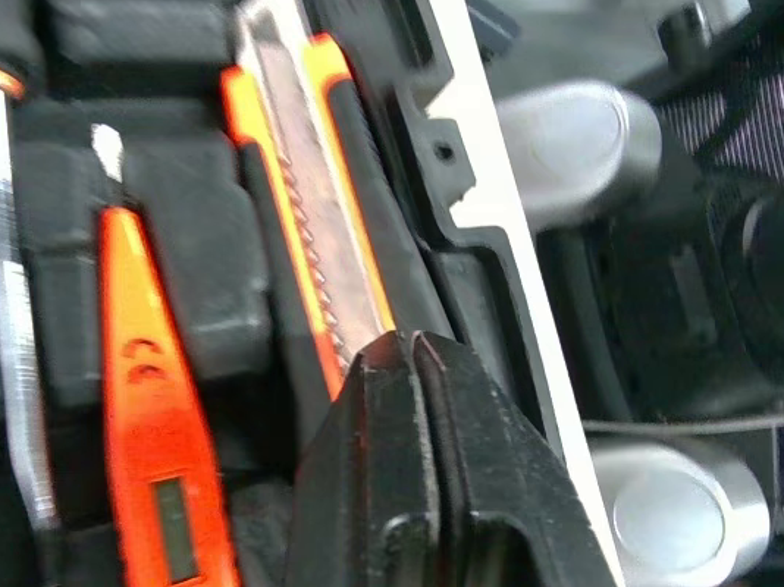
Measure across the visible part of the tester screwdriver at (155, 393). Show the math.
Actual size: about 1.5 cm
Edge pixels: (104, 403), (194, 387)
Apparent size = sqrt((194 - 104)^2 + (403 - 387)^2) = 91 px
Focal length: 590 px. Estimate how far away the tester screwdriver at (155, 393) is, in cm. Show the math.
Distance from the camera = focal length * actual size / apparent size = 590 * 1.5 / 91 = 9.7 cm
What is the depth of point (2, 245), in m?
0.101
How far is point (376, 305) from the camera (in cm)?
12.3
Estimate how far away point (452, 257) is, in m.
0.130
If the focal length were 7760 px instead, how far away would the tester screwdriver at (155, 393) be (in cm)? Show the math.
Distance from the camera = focal length * actual size / apparent size = 7760 * 1.5 / 91 = 127.9 cm
